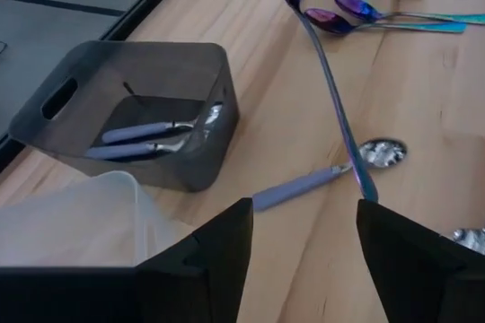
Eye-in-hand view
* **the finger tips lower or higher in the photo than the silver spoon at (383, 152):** lower
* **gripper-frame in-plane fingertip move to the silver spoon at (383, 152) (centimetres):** right by 9 / down by 3
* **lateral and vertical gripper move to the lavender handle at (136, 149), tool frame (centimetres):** left by 18 / down by 4
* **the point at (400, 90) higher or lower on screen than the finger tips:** higher
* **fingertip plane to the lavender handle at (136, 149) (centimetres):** 22
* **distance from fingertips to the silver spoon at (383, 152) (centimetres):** 20
